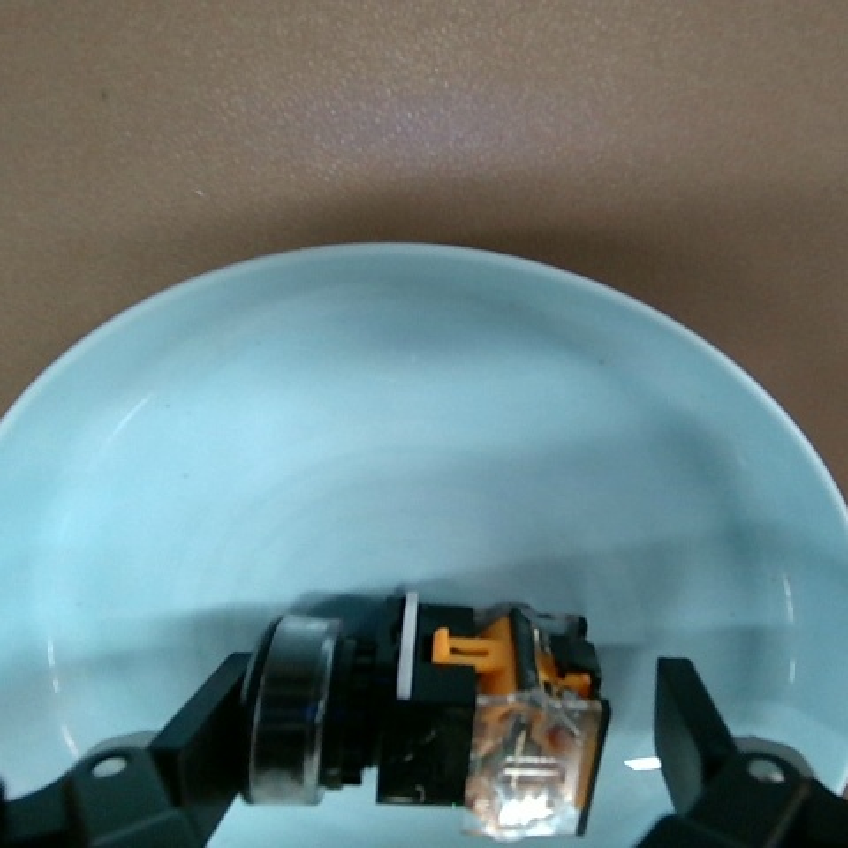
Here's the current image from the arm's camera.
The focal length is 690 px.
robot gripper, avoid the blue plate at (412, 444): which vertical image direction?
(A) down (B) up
(A)
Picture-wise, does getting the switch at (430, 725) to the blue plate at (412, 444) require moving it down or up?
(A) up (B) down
(A)
